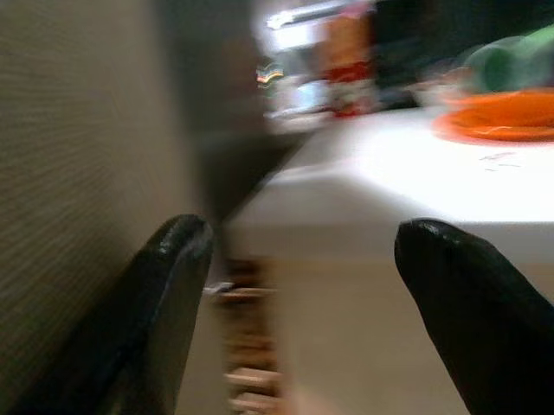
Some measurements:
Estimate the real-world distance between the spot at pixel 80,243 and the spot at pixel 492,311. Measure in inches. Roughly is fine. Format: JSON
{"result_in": 4}

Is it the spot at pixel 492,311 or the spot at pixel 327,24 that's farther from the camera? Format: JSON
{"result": "spot at pixel 327,24"}

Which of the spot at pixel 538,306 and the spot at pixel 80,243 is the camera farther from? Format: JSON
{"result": "spot at pixel 80,243"}

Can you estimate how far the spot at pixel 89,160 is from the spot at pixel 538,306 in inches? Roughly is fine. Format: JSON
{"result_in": 4}

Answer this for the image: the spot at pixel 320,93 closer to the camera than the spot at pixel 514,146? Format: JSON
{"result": false}

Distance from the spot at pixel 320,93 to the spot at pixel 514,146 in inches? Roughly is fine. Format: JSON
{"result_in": 22}

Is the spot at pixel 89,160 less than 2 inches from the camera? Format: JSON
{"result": false}

